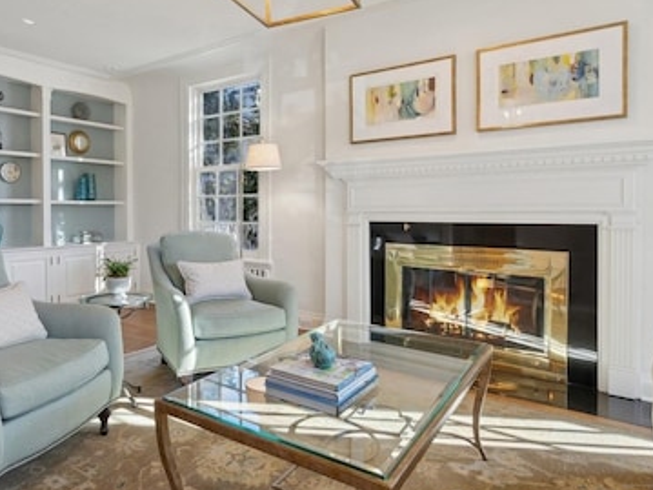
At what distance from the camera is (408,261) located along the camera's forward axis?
12.0ft

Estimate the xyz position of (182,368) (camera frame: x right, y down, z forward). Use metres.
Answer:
(-0.83, 0.69, 2.69)

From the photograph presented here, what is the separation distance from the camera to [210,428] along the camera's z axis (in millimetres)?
1460

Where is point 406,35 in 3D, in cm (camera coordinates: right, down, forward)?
(53, -149, 350)

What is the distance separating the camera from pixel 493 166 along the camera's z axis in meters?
3.29

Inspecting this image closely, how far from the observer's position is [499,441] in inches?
97.8

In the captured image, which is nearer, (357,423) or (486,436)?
(357,423)

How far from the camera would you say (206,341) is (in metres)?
2.74

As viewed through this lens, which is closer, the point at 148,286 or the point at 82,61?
the point at 82,61

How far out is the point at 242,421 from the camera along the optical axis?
4.80ft

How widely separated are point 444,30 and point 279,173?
1.68 m

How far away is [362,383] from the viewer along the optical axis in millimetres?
1813

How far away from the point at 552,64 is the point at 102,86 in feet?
13.6

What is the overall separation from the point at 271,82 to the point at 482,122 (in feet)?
5.88

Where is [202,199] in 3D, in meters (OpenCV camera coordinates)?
(-1.30, -0.47, 4.83)

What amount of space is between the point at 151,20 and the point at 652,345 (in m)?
3.84

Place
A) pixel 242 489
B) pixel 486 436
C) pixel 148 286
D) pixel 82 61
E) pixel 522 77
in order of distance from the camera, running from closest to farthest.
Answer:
pixel 242 489
pixel 486 436
pixel 522 77
pixel 82 61
pixel 148 286

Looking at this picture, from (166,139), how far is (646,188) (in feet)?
13.1

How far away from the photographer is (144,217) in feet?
17.0

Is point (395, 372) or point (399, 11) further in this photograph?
point (399, 11)

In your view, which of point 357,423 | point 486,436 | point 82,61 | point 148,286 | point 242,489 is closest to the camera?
point 357,423

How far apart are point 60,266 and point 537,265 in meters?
4.02

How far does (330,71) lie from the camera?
380cm
